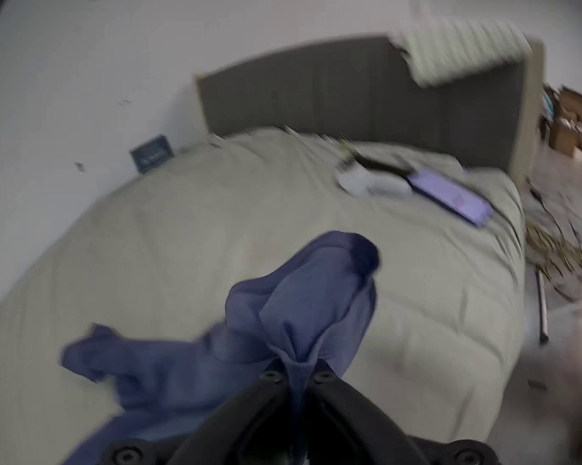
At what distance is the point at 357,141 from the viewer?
21.72 inches

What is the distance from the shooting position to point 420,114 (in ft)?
1.376

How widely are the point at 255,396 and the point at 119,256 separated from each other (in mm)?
463

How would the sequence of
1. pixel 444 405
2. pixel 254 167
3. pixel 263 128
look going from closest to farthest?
pixel 444 405, pixel 254 167, pixel 263 128

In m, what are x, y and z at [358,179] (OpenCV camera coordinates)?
(0.119, -0.095, 0.410)

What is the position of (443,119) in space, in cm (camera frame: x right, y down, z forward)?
(30.4, -23.8, 39.0)

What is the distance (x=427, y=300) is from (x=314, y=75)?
0.580 meters

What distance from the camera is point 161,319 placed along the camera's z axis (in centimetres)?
26.4

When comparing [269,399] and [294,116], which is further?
[294,116]

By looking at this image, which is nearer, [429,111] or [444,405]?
[444,405]

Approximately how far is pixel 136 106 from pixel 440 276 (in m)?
1.166

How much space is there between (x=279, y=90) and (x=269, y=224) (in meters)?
0.484

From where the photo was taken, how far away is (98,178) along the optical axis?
767 mm

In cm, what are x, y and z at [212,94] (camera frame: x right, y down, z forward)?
(-31.8, -56.9, 85.0)

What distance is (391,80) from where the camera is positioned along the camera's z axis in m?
0.421

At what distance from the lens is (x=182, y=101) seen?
94.7cm

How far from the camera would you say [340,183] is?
0.423 m

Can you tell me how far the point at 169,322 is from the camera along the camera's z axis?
258 mm

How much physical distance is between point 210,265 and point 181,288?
53 millimetres

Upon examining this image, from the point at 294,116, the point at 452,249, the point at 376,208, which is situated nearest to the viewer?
the point at 452,249

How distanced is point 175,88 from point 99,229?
74.5 cm

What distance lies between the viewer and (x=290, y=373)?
0.290 feet

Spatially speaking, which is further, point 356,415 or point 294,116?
point 294,116
